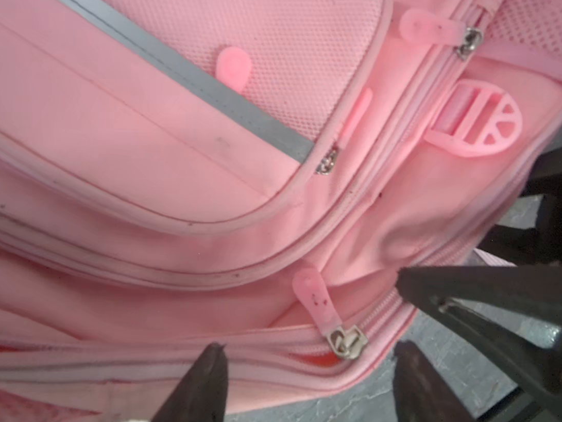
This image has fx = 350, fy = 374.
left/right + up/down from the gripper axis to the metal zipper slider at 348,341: It's 1.6 cm right and 4.0 cm down in the gripper's frame.
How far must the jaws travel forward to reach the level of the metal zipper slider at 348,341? 3.5 cm from the fingertips.
